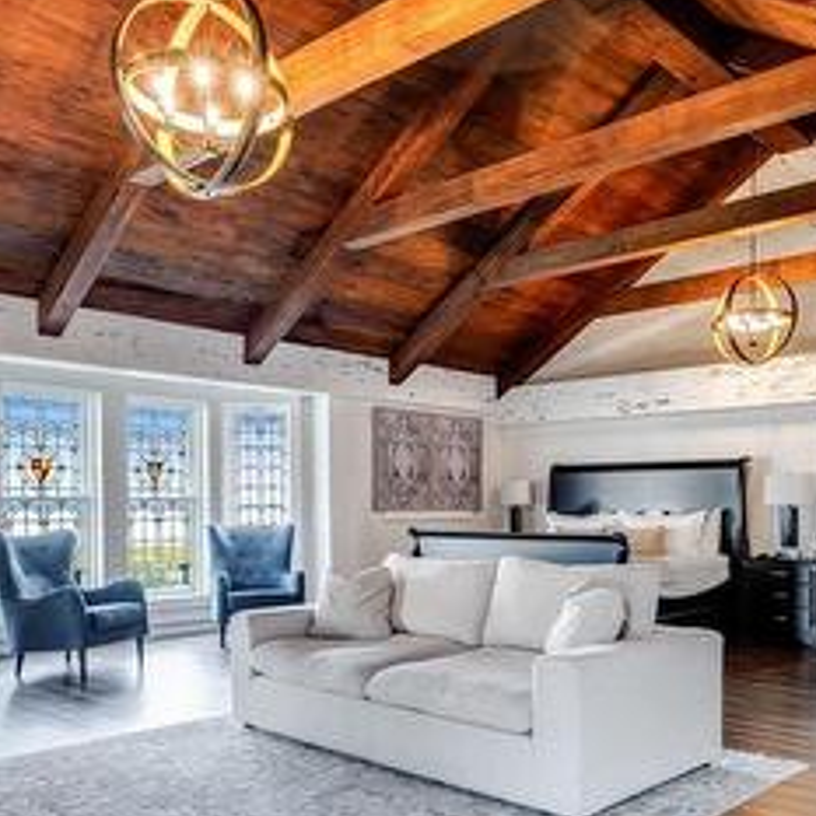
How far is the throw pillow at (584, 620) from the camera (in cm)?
379.3
